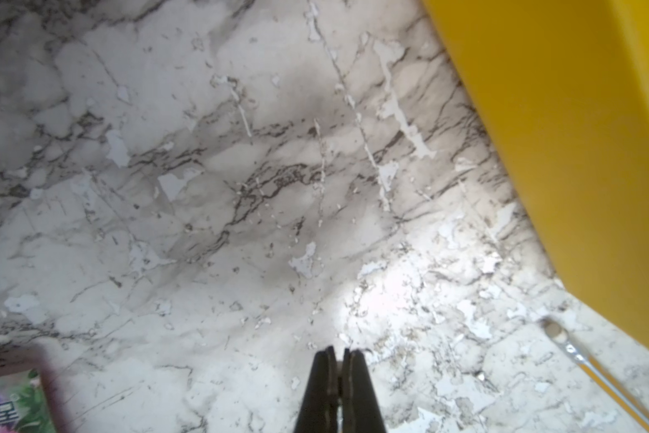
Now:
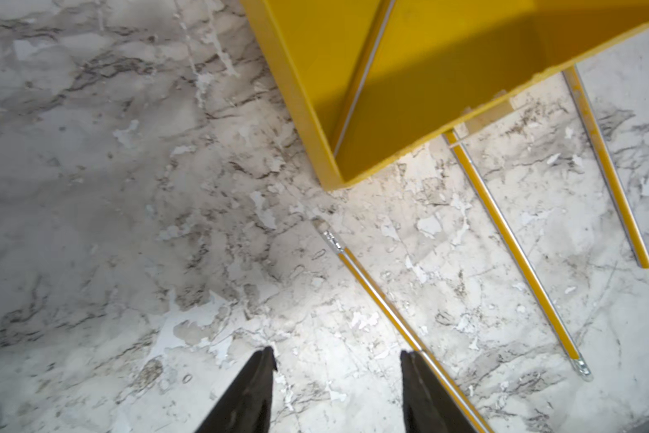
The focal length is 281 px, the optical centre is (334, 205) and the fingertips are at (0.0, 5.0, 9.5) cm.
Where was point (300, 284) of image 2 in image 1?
[521, 391]
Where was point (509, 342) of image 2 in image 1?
out of view
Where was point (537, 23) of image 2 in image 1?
out of view
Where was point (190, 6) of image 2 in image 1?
[355, 66]
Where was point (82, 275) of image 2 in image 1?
[289, 408]
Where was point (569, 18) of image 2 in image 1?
out of view
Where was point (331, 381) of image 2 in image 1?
out of view
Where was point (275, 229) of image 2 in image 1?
[490, 338]
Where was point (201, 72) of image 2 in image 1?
[382, 163]
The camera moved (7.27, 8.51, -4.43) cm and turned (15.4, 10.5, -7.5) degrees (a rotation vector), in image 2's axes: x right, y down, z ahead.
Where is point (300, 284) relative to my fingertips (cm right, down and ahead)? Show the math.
Same point in image 1: (521, 391)
Lens distortion: small
Without the rotation = (521, 391) rotated by (-15.4, -10.5, 7.5) degrees = (457, 522)
Disparity in y = 522 - 284 = 238 px
Pixels from centre = 522 - 205 = 317 px
Depth = (focal length · move down - pixels from centre · move ahead) / disparity = (281 · 8.51 - 317 · (-4.43)) / 238 = (2391.31 - (-1404.31)) / 238 = 3795.62 / 238 = 15.9 cm
Right of the camera ≈ -1.9 cm
Down from the camera ≈ 4.2 cm
Offset = (right, down, depth) - fingertips = (-1.9, 4.2, 15.9) - (0.0, 5.0, 9.5) = (-1.9, -0.8, 6.4) cm
Would the fingertips close on that exact spot? no
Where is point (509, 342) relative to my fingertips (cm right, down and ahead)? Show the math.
Same point in image 1: out of view, so can't triangulate
Depth by eye ≈ 18.8 cm
Right of the camera ≈ 11.7 cm
Down from the camera ≈ 8.5 cm
Offset = (right, down, depth) - fingertips = (11.7, 8.5, 18.8) - (0.0, 5.0, 9.5) = (11.7, 3.5, 9.3) cm
Would the fingertips close on that exact spot? no
